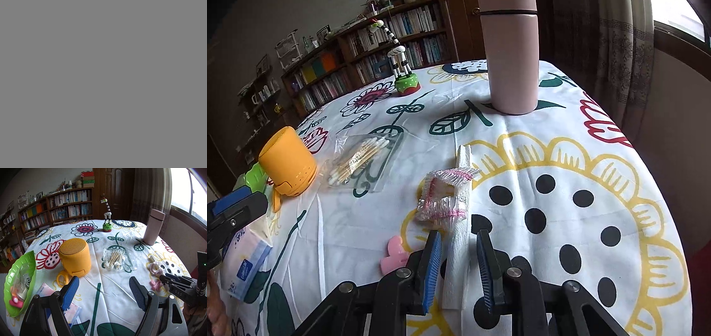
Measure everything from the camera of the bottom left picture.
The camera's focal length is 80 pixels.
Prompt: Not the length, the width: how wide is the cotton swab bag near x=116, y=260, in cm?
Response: Around 9.1 cm, I'd say.

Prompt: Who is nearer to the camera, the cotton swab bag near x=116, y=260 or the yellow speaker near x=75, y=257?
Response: Pretty sure it's the yellow speaker.

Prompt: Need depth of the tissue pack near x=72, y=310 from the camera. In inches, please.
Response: 4.1 in from the camera.

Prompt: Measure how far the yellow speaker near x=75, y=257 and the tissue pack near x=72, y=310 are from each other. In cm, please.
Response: Straight line: 9.8 cm.

